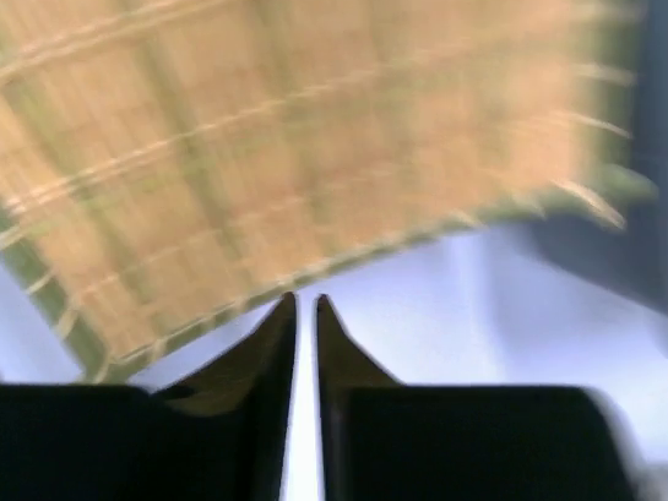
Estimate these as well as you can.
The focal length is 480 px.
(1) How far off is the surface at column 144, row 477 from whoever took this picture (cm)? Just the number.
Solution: 3.5
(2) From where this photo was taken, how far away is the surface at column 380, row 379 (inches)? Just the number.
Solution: 3.3
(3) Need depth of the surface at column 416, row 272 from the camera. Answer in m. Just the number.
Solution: 0.320
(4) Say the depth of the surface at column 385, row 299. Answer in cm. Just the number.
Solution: 31.6
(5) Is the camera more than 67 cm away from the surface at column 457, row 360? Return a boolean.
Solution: False
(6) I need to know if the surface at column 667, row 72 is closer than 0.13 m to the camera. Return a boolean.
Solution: False
